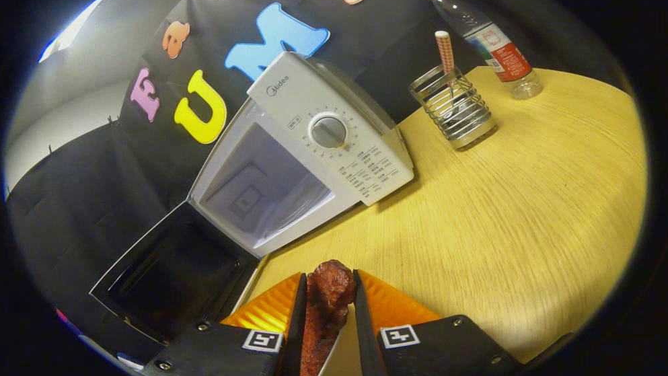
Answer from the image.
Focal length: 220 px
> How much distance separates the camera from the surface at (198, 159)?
85.4 cm from the camera.
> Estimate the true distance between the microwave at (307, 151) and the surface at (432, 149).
approx 17.9 cm
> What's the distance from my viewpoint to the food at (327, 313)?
Estimated at 11.7 cm.
